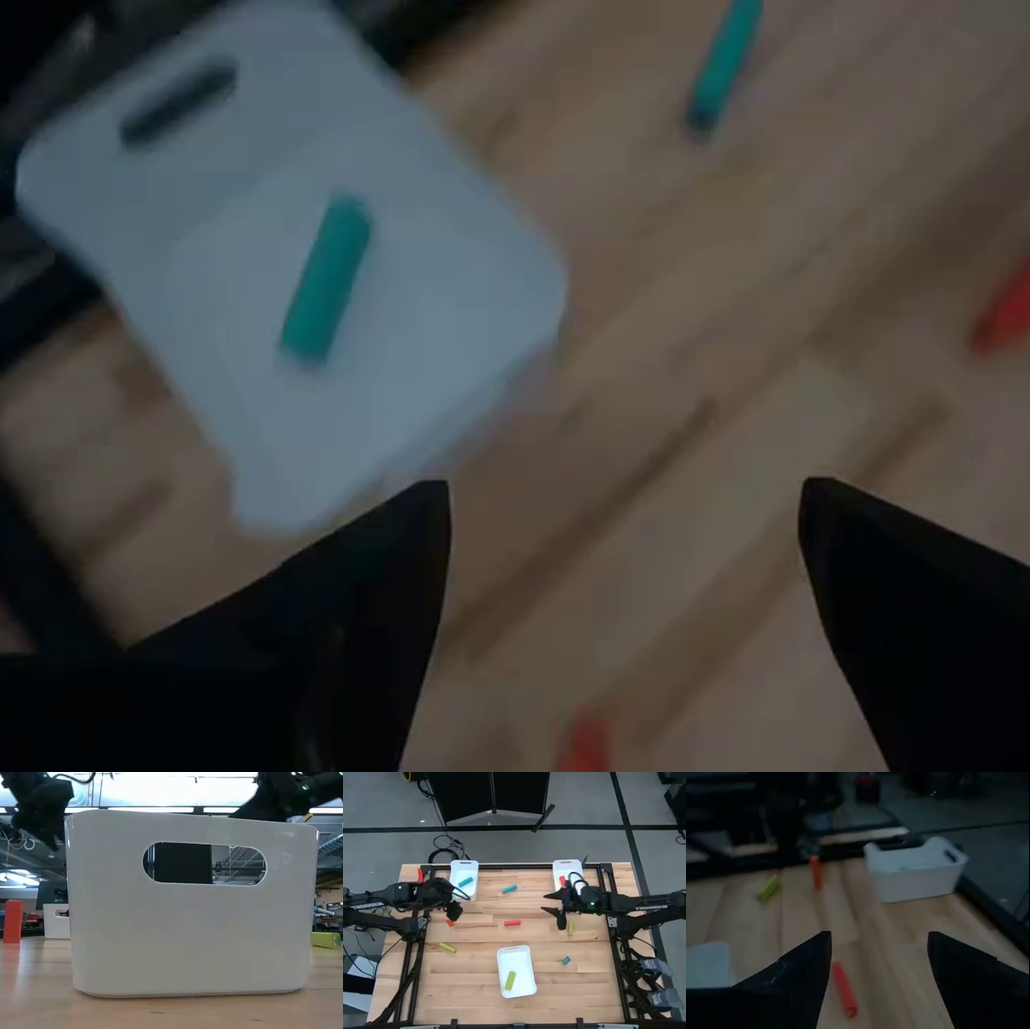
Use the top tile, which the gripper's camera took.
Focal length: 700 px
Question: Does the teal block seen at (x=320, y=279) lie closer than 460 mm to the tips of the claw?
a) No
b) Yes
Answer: b) Yes

